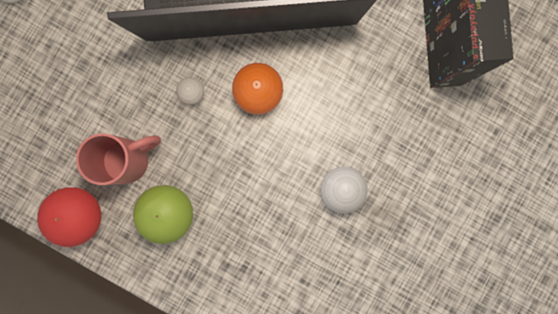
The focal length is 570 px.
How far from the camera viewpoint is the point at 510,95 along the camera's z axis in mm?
841

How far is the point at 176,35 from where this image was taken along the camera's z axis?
2.643 ft

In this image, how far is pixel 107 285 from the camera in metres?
1.097

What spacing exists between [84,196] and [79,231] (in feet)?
0.158

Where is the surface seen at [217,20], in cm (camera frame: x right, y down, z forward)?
(-7.7, -17.1, 71.3)

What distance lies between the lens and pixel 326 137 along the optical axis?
0.842 m

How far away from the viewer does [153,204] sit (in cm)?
76.7

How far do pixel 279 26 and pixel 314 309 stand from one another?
1.354 feet

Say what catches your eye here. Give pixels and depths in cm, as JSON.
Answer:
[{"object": "ball", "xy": [343, 190], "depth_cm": 77.2}, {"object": "mug", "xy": [110, 158], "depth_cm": 84.0}]

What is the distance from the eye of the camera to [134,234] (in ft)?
2.756

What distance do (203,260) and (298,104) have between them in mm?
269

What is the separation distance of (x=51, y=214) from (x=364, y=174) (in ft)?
1.433

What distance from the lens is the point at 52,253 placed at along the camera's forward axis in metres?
1.102

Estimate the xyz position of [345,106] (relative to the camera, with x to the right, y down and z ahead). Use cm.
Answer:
(9.9, -7.5, 84.3)

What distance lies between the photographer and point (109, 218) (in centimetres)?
84.1
